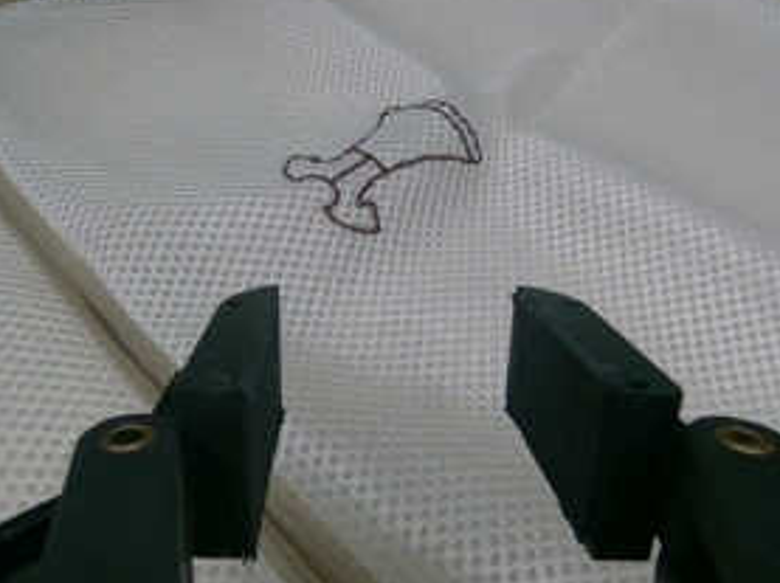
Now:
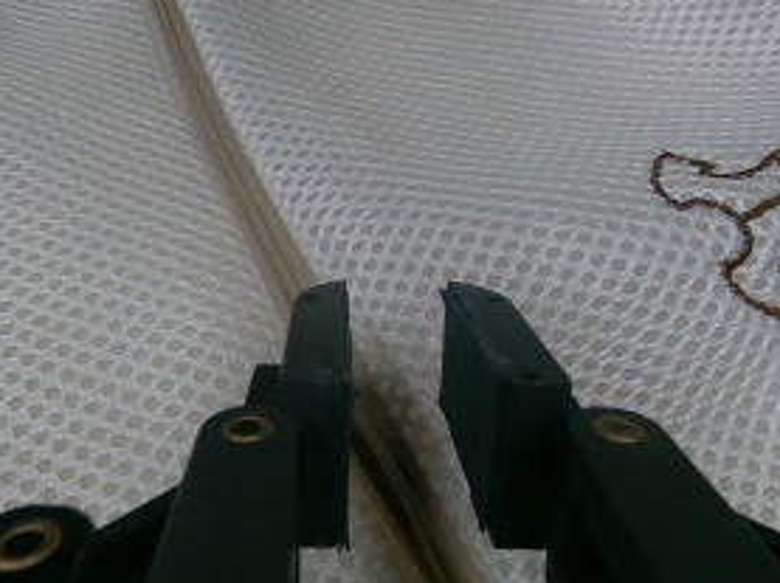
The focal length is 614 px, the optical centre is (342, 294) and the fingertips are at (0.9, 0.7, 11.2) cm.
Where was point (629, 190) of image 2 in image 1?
[268, 177]
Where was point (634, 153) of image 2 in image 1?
[270, 155]
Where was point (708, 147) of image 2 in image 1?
[315, 148]
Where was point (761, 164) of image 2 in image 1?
[344, 153]
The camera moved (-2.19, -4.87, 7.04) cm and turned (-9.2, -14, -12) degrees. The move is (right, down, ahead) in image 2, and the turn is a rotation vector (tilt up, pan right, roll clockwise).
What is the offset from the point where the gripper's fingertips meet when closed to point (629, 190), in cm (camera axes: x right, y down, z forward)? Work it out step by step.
Match in image 1: (268, 177)
Lens distortion: small
Without the rotation = (268, 177) rotated by (9.2, 14, 12) degrees = (456, 72)
Shift in x = 456 − 629 = -173 px
Pixels from centre = 456 − 342 = 114 px
Depth = (focal length × move right − pixels from centre × move ahead) / shift = (614 × (-2.19) − 114 × 7.04) / (-173) = (-1344.66 − 802.56) / (-173) = -2147.22 / (-173) = 12.4 cm
Right of the camera = (x − centre x) × depth / focal length = (629 − 342) × 12.4 / 614 = 5.8 cm
Down from the camera = (y − centre y) × depth / focal length = (190 − 294) × 12.4 / 614 = -2.1 cm
From the fingertips = (right, down, depth) − fingertips = (5.8, -2.1, 12.4) − (0.9, 0.7, 11.2) = (4.9, -2.8, 1.2) cm
Between the fingers? no
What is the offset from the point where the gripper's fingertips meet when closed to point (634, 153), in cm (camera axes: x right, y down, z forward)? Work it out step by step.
Match in image 1: (270, 155)
Lens distortion: small
Without the rotation = (270, 155) rotated by (9.2, 14, 12) degrees = (463, 49)
Shift in x = 463 − 634 = -171 px
Pixels from centre = 463 − 342 = 121 px
Depth = (focal length × move right − pixels from centre × move ahead) / shift = (614 × (-2.19) − 121 × 7.04) / (-171) = (-1344.66 − 851.84) / (-171) = -2196.5 / (-171) = 12.8 cm
Right of the camera = (x − centre x) × depth / focal length = (634 − 342) × 12.8 / 614 = 6.1 cm
Down from the camera = (y − centre y) × depth / focal length = (153 − 294) × 12.8 / 614 = -2.9 cm
From the fingertips = (right, down, depth) − fingertips = (6.1, -2.9, 12.8) − (0.9, 0.7, 11.2) = (5.2, -3.6, 1.6) cm
Between the fingers? no
